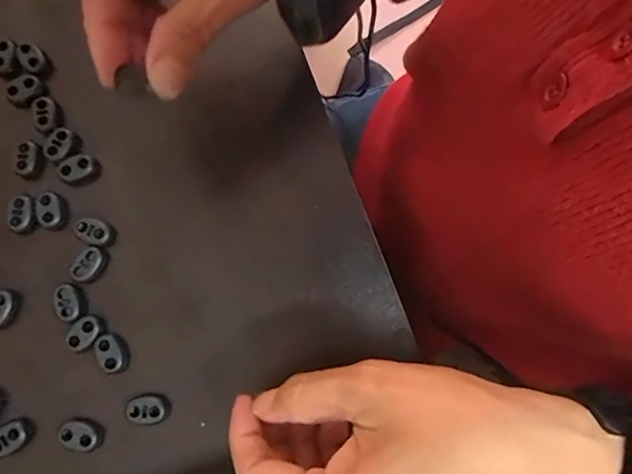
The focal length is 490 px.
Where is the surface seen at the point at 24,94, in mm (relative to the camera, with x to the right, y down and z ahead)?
(-172, -84, 289)

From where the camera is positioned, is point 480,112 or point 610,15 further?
point 480,112

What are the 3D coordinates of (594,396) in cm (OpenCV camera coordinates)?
(10.9, 6.3, 18.9)

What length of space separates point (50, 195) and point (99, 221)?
3.1 cm

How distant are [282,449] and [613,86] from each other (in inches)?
7.46

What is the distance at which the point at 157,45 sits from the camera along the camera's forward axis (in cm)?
19.5

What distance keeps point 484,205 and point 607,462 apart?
0.373ft

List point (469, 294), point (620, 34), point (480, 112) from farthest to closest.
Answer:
point (469, 294) > point (480, 112) > point (620, 34)

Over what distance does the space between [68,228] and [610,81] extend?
27.1cm

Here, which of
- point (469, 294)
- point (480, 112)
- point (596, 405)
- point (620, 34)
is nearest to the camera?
point (620, 34)

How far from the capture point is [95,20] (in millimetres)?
185

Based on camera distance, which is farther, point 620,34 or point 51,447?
point 51,447

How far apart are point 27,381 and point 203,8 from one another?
215 millimetres

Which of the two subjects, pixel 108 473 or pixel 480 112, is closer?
pixel 480 112

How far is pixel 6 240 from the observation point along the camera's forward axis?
0.927 feet

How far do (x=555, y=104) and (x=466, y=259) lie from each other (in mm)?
118

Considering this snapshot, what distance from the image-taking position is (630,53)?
144 mm

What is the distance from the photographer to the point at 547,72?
0.563ft

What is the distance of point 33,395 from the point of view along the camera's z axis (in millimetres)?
265

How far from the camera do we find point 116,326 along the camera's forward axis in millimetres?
274

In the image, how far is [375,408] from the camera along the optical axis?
181mm

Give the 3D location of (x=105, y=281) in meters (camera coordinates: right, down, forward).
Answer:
(-0.120, 0.025, 0.278)

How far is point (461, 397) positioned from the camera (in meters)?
0.172
